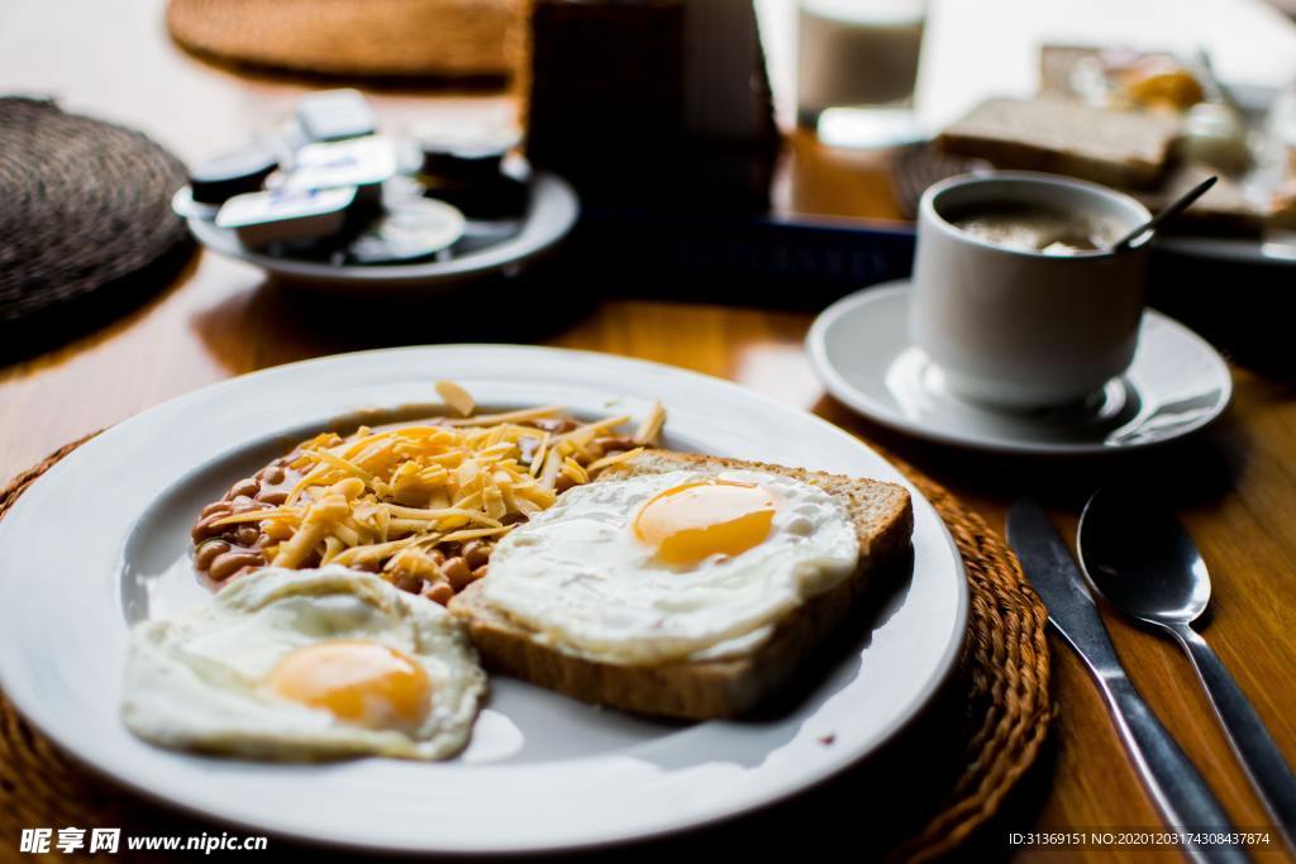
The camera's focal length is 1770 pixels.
foreground pick, the white saucer located at (934, 414) vs the fried egg located at (668, 563):
the fried egg
estimated 3D distance, the slice of toast located at (725, 672) to the coffee cup located at (1027, 287):
20 centimetres
the white saucer located at (934, 414) overall length:
15 centimetres
the fried egg located at (668, 563) longest dimension:
10 centimetres
